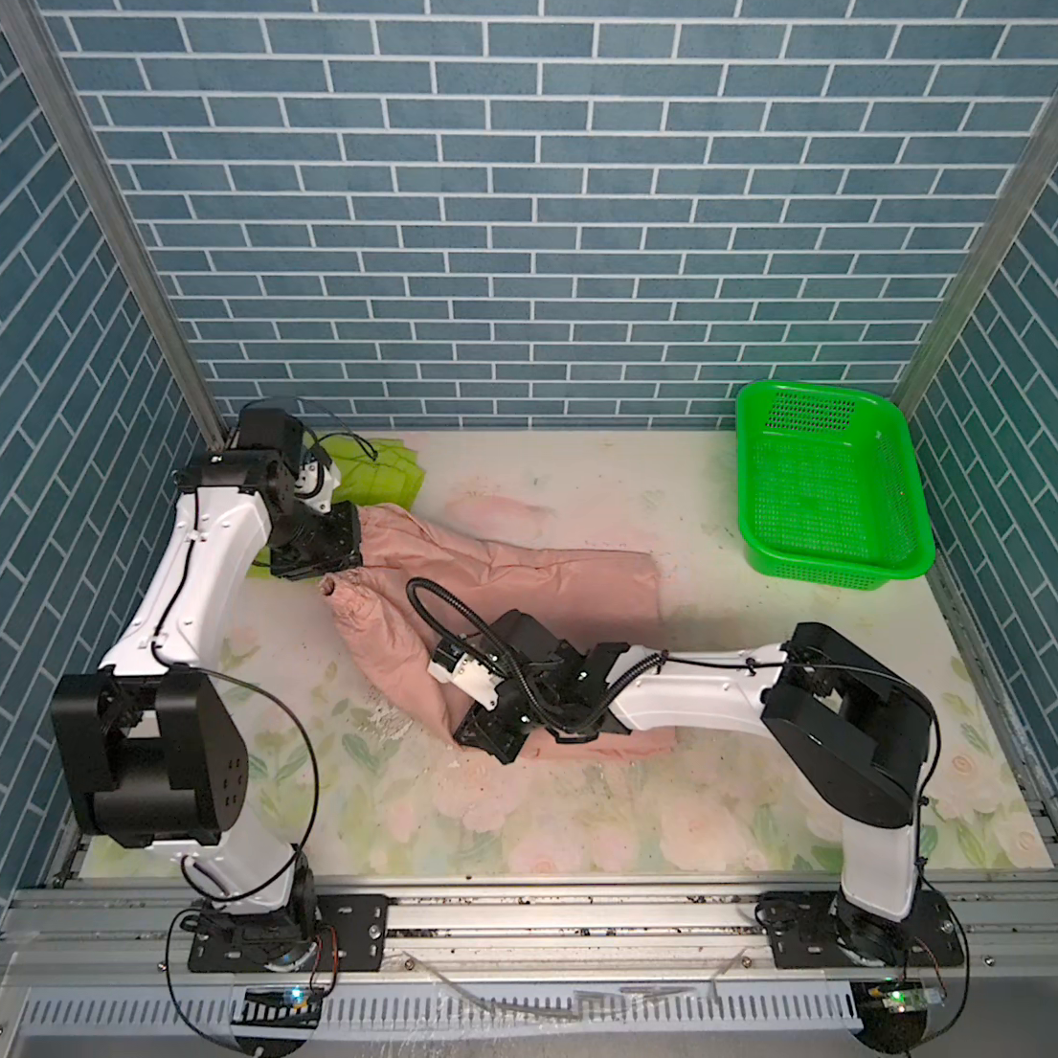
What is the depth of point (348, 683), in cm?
94.7
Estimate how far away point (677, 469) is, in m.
1.209
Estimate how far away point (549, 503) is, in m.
1.164
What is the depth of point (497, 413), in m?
1.269
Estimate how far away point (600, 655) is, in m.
0.690
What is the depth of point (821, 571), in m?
0.996
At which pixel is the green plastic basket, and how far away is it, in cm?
(831, 480), 118.2 cm
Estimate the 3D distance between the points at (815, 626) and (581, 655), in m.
0.261
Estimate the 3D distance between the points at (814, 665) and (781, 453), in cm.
73.2
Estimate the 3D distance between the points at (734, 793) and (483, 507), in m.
0.561
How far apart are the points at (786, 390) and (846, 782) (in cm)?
83.1
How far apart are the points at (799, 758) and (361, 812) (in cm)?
54.8
